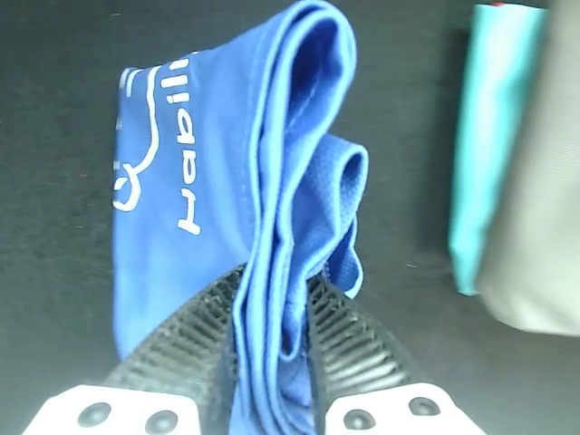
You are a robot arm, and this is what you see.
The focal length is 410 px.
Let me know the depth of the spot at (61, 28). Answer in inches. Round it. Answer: 9 in
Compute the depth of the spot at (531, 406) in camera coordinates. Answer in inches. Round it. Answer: 10 in
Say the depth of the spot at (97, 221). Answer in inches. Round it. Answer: 10 in
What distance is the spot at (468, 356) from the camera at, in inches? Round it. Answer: 10 in
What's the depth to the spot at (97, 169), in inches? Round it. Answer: 10 in
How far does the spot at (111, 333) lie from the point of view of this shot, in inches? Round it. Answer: 10 in
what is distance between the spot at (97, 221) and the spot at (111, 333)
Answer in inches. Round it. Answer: 3 in
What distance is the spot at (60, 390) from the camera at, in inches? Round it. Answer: 11 in
